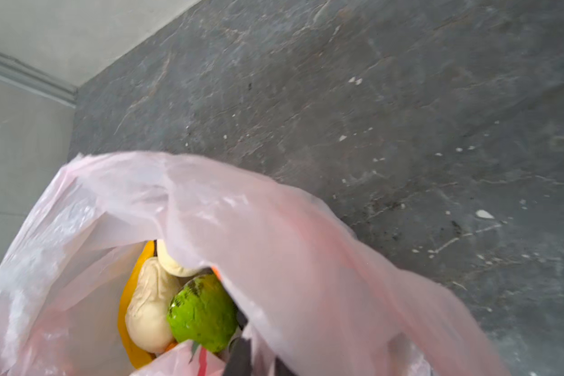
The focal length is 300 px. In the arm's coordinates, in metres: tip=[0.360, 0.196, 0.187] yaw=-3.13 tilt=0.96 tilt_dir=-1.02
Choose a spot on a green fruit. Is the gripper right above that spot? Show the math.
Green fruit: pixel (202, 310)
Where the gripper would land: (396, 309)
Offset right in the picture ≈ -0.150 m
Offset up in the picture ≈ -0.002 m
Picture right, in the arm's axes = (cos(yaw), sin(yaw)) = (cos(-3.13), sin(-3.13)) = (-1.000, -0.012)
Picture up, in the arm's axes = (-sin(yaw), cos(yaw)) = (0.012, -1.000)
Move = offset right · picture right + offset up · picture up = -0.150 · (-1.000, -0.012) + (-0.002) · (0.012, -1.000) = (0.150, 0.004) m
Goal = tip + move = (0.360, 0.196) + (0.150, 0.004) = (0.510, 0.200) m
Length of the move = √(0.150² + 0.004²) = 0.150 m
Lined up (within 0.02 m)? 0.150 ≥ 0.02, so no
